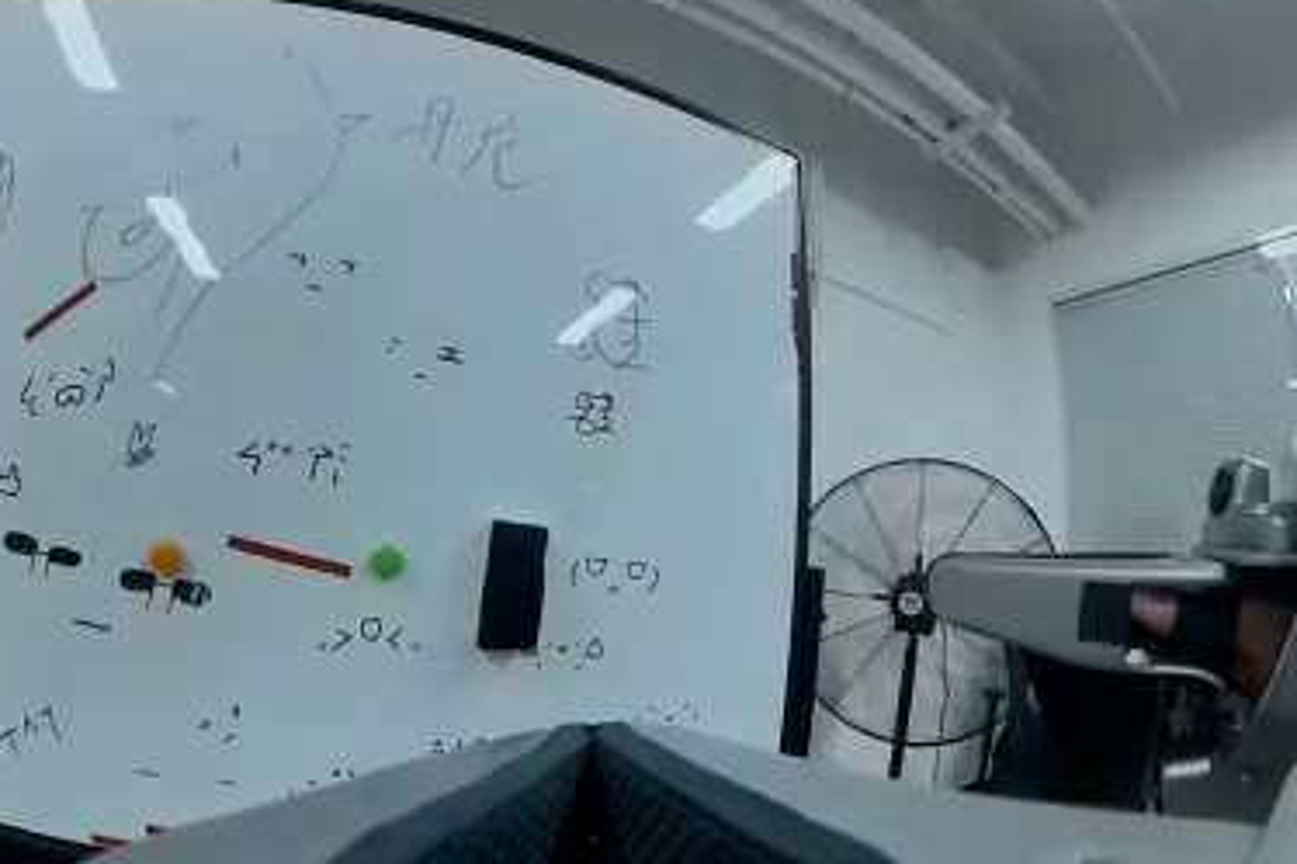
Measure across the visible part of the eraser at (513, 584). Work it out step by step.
Actual size ~ 10.9 cm
Edges: (506, 649), (520, 525)
Size in pixels = sqrt((520 - 506)**2 + (649 - 525)**2) = 125 px
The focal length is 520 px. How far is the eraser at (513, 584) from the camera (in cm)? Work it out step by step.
Depth = focal length * actual size / size in pixels = 520 * 10.9 / 125 = 45.3 cm
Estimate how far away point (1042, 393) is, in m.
2.041
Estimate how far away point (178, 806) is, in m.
0.343
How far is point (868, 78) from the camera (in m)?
1.465
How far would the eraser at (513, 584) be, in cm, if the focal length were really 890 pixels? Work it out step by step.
Depth = focal length * actual size / size in pixels = 890 * 10.9 / 125 = 77.6 cm
